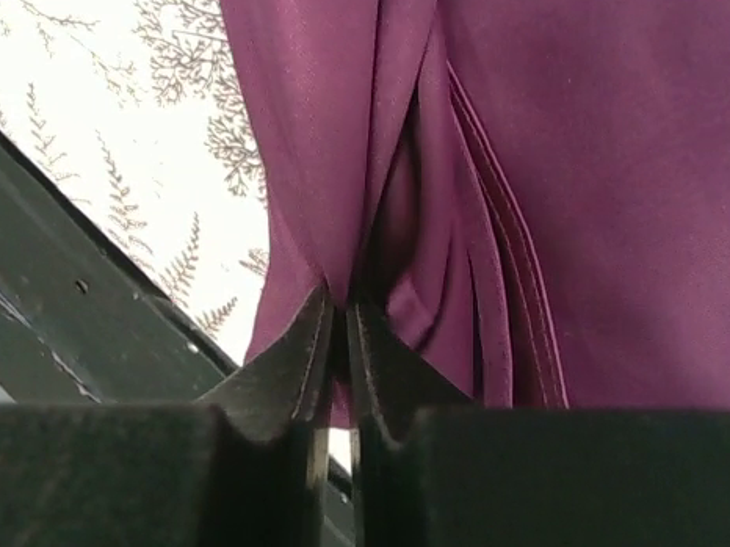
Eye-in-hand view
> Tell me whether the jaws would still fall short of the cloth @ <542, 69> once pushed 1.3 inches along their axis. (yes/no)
No
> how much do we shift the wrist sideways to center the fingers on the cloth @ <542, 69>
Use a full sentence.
The sideways correction needed to align the end effector with the cloth @ <542, 69> is 1.6 inches right.
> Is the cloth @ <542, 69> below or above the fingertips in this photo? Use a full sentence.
In the photo, the cloth @ <542, 69> is above the fingertips.
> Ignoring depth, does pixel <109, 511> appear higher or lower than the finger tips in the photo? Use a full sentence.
Pixel <109, 511> is lower in the photo.
